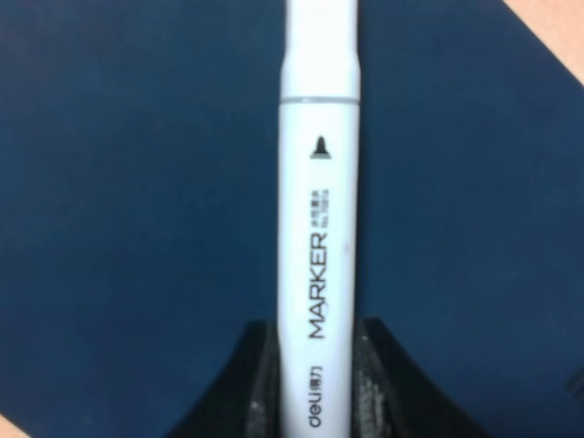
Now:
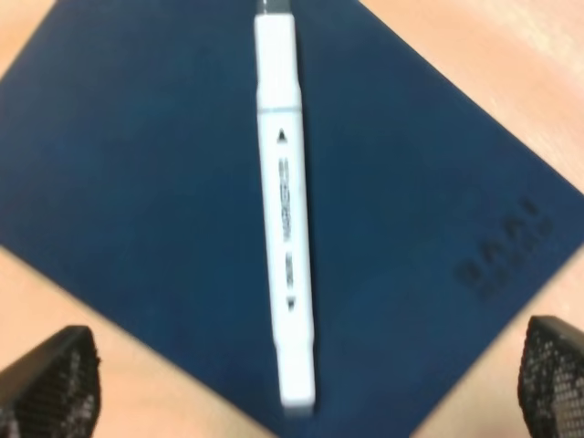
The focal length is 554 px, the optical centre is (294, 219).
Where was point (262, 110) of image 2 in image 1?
[289, 99]
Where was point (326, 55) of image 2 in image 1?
[401, 14]
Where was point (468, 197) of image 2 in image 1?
out of view
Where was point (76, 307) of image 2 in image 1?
out of view
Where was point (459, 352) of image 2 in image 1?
out of view
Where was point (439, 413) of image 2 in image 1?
out of view
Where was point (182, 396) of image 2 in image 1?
out of view
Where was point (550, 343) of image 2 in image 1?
on the gripper
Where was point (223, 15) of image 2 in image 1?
out of view
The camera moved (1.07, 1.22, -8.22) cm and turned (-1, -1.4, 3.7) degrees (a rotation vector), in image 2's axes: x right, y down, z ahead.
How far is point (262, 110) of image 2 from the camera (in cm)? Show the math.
In image 1: (289, 99)
Lens distortion: small
Without the rotation = (289, 99) rotated by (1, 1.4, -3.7) degrees = (294, 89)
Shift in x = 294 - 262 = 32 px
Pixels from centre = 294 - 294 = 0 px
Depth = (focal length * move right - pixels from centre * move ahead) / shift = (554 * 1.07 - 0 * (-8.22)) / 32 = (592.78 - 0) / 32 = 592.78 / 32 = 18.5 cm
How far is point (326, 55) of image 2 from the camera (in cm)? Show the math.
In image 1: (401, 14)
Lens distortion: small
Without the rotation = (401, 14) rotated by (1, 1.4, -3.7) degrees = (402, -5)
Shift in x = 402 - 326 = 76 px
Pixels from centre = 402 - 294 = 108 px
Depth = (focal length * move right - pixels from centre * move ahead) / shift = (554 * 1.07 - 108 * (-8.22)) / 76 = (592.78 - (-887.76)) / 76 = 1480.54 / 76 = 19.5 cm
